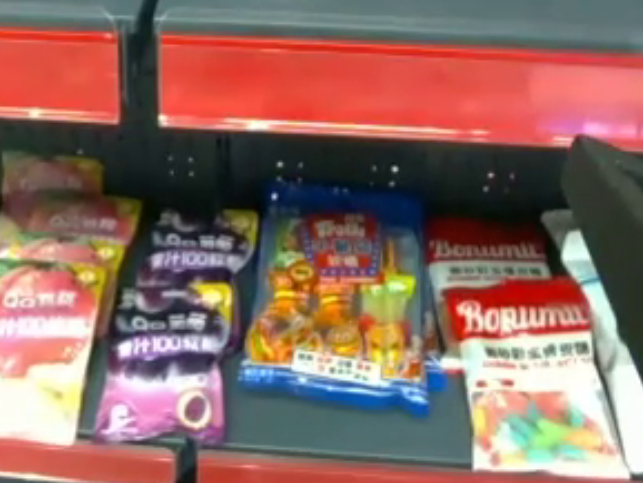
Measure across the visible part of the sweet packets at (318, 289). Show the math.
Physical size ≈ 15.5 cm
Edges: (256, 280), (423, 305)
Size in the image = √((423 − 256)² + (305 − 280)²) = 169 px
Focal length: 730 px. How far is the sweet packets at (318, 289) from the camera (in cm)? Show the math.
Distance from the camera = focal length × physical size / size in the image = 730 × 15.5 / 169 = 67.0 cm
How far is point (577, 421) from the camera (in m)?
0.612
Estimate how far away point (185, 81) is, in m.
0.319
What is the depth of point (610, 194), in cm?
11.6
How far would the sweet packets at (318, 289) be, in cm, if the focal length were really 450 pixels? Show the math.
Distance from the camera = focal length × physical size / size in the image = 450 × 15.5 / 169 = 41.3 cm
